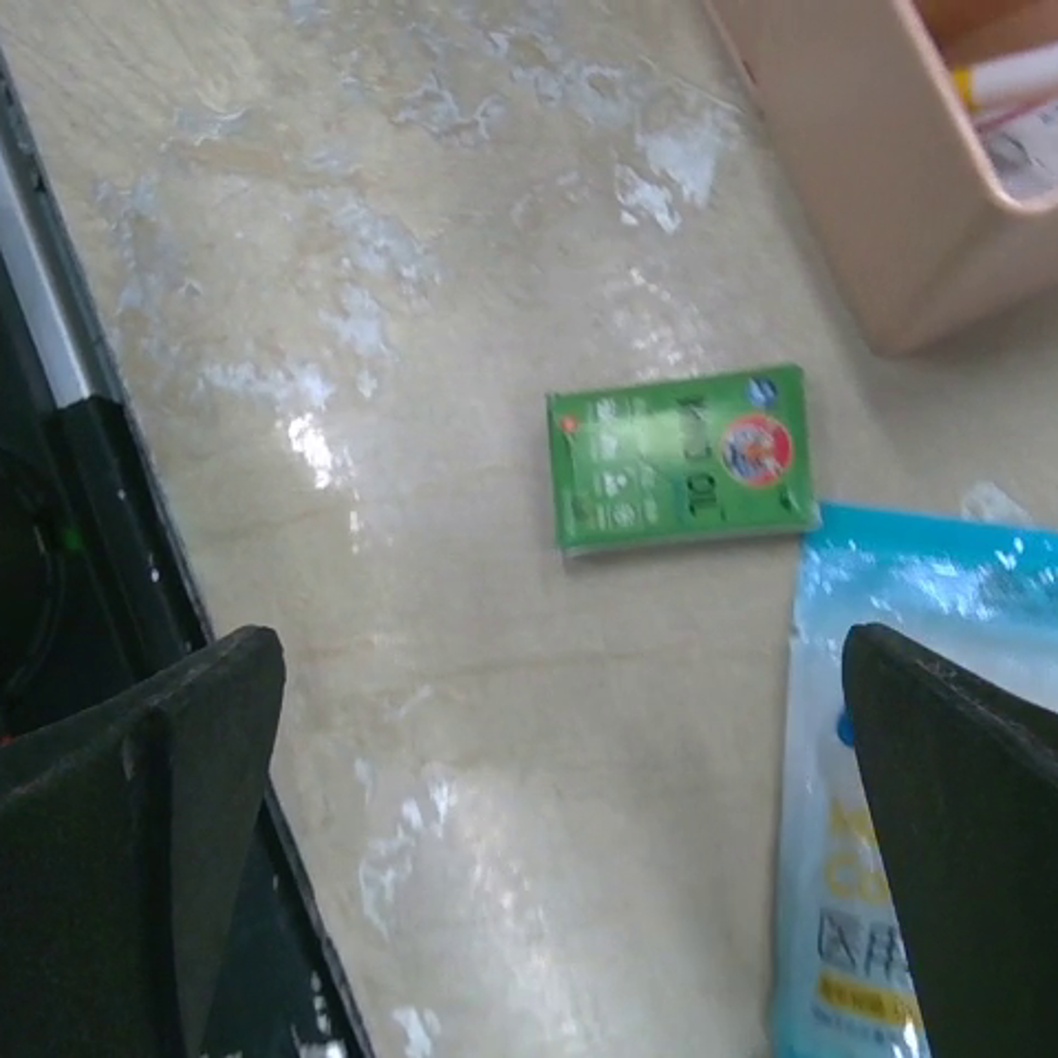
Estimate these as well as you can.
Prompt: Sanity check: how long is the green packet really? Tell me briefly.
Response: The length of the green packet is about 55 millimetres.

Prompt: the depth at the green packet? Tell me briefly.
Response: In this image, the depth of the green packet is roughly 205 millimetres.

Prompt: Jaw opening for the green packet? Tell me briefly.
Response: The span of the green packet from edge to edge is 35 millimetres.

